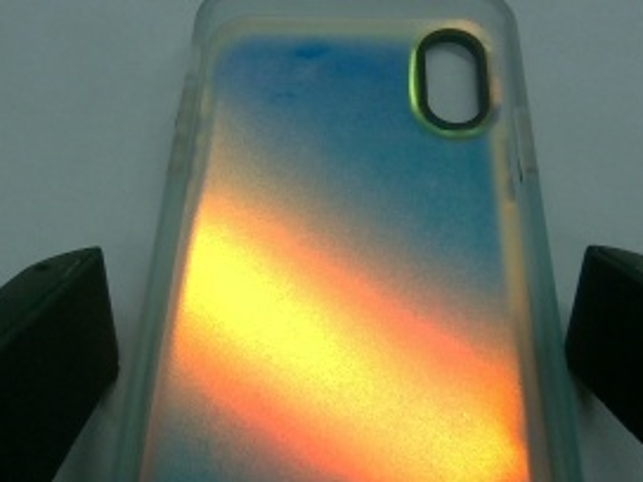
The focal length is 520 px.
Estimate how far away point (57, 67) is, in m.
0.125
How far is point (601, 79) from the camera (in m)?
0.126
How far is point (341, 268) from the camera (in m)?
0.104
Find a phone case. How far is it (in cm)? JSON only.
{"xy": [341, 320], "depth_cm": 10.0}
